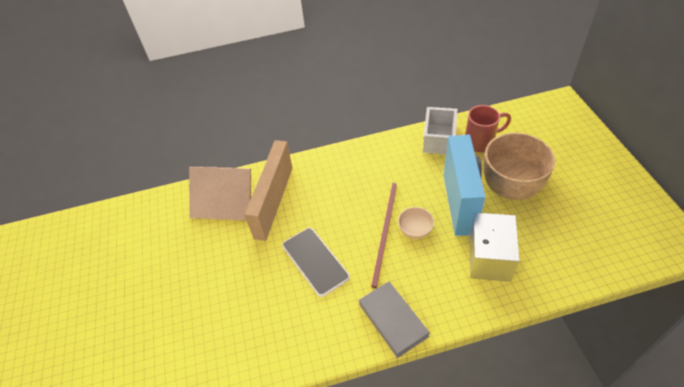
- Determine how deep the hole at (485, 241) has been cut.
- 0.011 m.
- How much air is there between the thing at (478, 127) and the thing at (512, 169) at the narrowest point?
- 0.024 m.
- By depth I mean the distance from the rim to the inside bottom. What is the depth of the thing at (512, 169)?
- 0.065 m.
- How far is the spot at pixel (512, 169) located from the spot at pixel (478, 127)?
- 0.115 m.
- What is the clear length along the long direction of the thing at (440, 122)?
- 0.080 m.
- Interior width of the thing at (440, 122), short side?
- 0.054 m.
